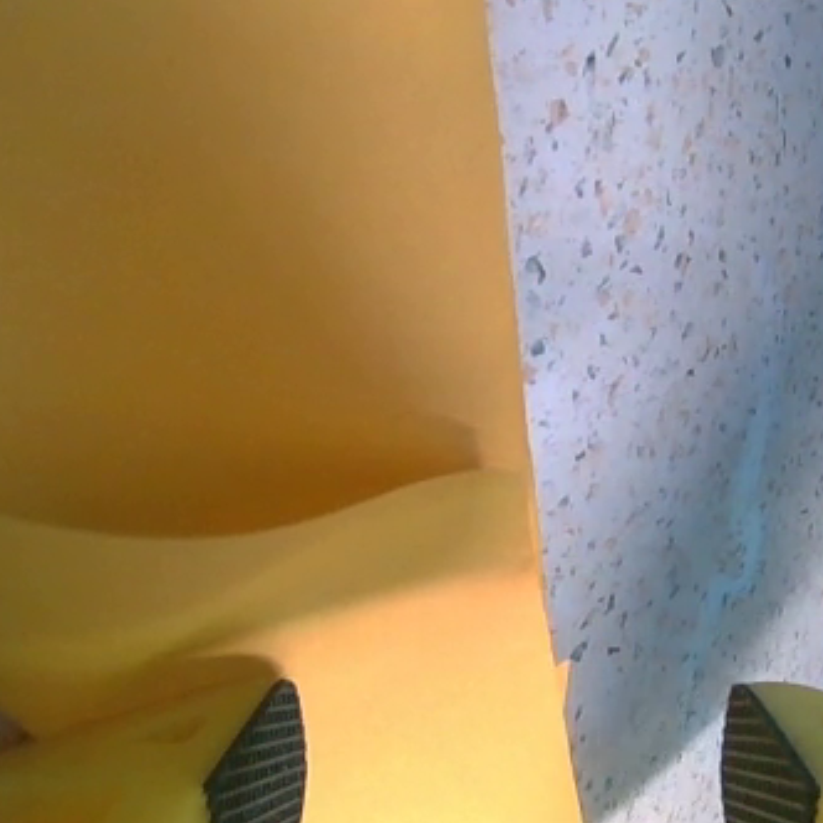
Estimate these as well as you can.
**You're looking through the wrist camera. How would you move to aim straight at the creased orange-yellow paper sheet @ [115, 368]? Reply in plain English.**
Translate 3.2cm left and 3.8cm up.

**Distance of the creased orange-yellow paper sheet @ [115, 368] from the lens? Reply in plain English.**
It's roughly 7.7cm from the lens.

